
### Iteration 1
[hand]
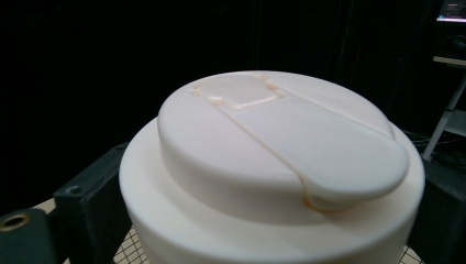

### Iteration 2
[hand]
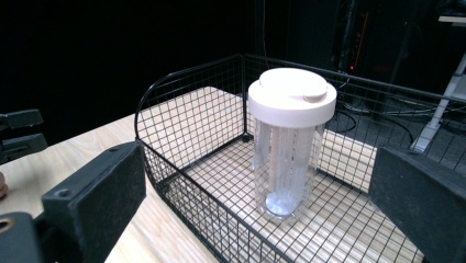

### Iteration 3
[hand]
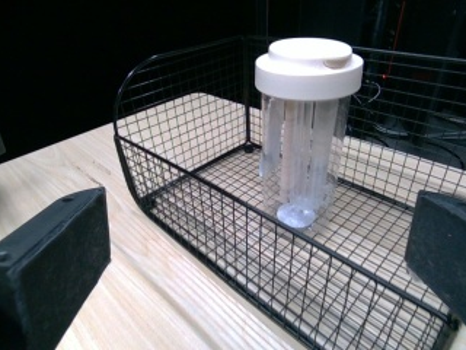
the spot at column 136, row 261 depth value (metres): 0.31
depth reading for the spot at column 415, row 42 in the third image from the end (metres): 1.17
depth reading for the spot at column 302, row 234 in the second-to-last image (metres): 0.29
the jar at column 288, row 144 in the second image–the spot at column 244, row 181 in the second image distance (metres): 0.16
